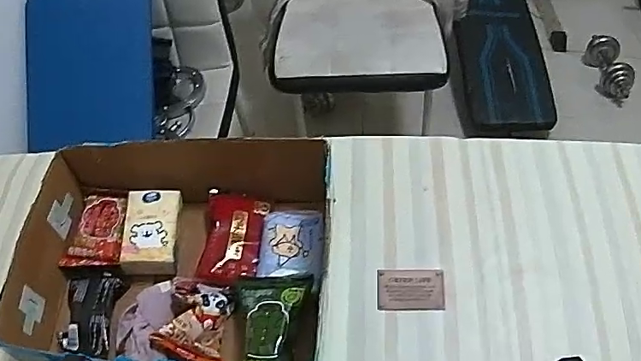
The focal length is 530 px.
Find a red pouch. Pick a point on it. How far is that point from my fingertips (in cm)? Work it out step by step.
Where the fingertips would meet: at (324, 357), depth ≈ 12.9 cm
Red pouch: at (227, 260), depth ≈ 55.9 cm
Ahead = object depth - fingertip depth = 55.9 - 12.9 = 43.0 cm
Right of the fingertips ≈ -10.0 cm
Down from the fingertips ≈ 1.6 cm
Total distance = √(ahead² + right² + down²) = √(43.0² + (-10.0)² + 1.6²) = 44.2 cm
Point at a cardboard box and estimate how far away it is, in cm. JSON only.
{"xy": [284, 171], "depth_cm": 58.5}
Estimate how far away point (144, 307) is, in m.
0.52
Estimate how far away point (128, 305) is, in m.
0.56
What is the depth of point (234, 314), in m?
0.55
